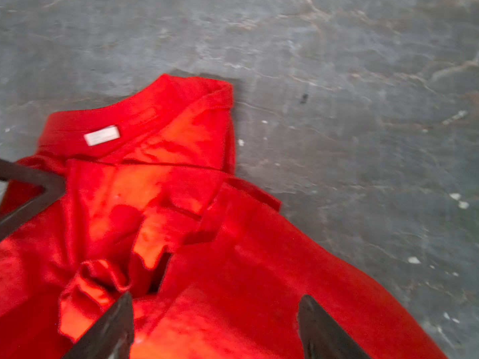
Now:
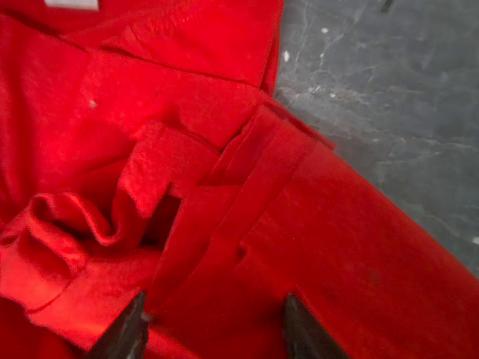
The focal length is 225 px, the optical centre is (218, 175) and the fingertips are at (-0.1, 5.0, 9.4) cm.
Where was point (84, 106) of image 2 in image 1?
[113, 199]
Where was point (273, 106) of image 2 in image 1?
[233, 180]
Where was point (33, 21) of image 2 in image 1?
[85, 156]
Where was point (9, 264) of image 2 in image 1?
[66, 311]
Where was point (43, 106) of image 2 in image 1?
[90, 204]
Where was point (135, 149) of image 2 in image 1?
[143, 225]
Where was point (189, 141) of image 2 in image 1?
[177, 214]
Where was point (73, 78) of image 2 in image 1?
[107, 183]
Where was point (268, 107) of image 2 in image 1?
[228, 182]
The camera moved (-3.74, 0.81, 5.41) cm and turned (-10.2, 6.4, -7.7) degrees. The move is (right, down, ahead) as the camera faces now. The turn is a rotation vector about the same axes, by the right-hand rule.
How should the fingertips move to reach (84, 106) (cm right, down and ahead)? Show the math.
In image 1: (113, 199)
Lens distortion: small, but non-square pixels can throw off triangulation
Depth: about 12.1 cm
Right of the camera: about -7.2 cm
Down from the camera: about -3.5 cm
From the fingertips = (right, down, depth) - fingertips = (-7.2, -3.5, 12.1) - (-0.1, 5.0, 9.4) = (-7.1, -8.5, 2.7) cm
Between the fingers? no
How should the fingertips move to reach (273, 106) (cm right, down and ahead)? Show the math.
In image 1: (233, 180)
Lens distortion: small
With the camera's turn undone = (233, 180) rotated by (10.2, -6.4, 7.7) degrees = (210, 140)
Disparity in x = 210 - 273 = -63 px
Pixels from centre = 210 - 218 = -8 px
Depth = (focal length * move right - pixels from centre * move ahead) / disparity = (225 * (-3.74) - (-8) * 5.41) / (-63) = (-841.5 - (-43.28)) / (-63) = -798.22 / (-63) = 12.7 cm
Right of the camera: about 3.1 cm
Down from the camera: about -3.7 cm
From the fingertips = (right, down, depth) - fingertips = (3.1, -3.7, 12.7) - (-0.1, 5.0, 9.4) = (3.2, -8.7, 3.3) cm
Between the fingers? no
